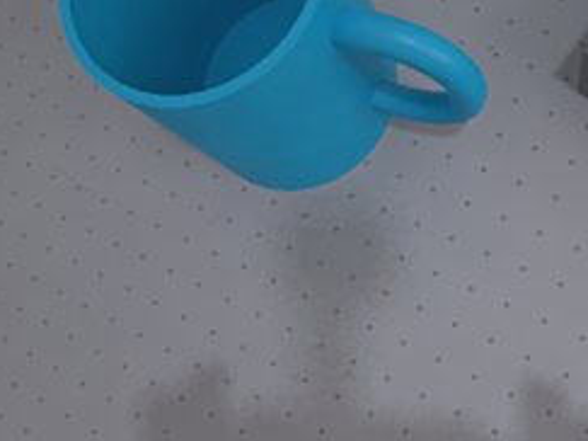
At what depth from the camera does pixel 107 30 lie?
20.5 centimetres

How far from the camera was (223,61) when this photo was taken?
25.9cm

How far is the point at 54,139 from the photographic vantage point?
0.924 ft

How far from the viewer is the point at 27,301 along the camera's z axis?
27.0cm

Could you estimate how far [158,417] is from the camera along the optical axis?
24.3cm

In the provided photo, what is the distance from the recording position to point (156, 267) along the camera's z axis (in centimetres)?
25.6
